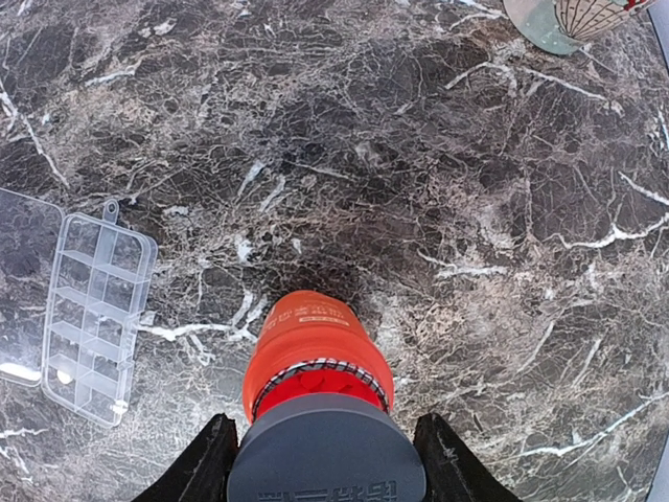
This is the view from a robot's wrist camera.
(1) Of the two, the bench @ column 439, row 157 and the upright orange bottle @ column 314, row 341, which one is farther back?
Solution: bench
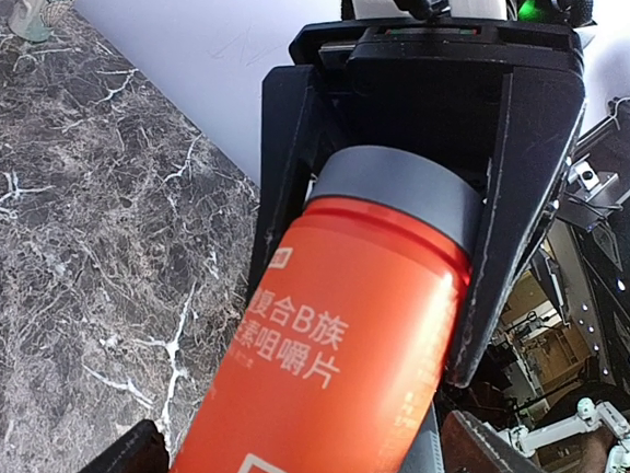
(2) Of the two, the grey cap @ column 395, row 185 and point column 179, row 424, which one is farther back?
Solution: point column 179, row 424
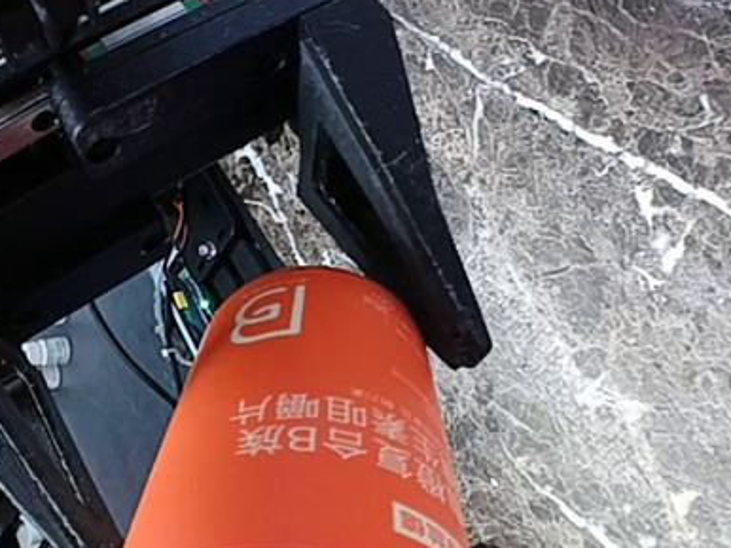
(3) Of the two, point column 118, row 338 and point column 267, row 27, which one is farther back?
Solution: point column 118, row 338
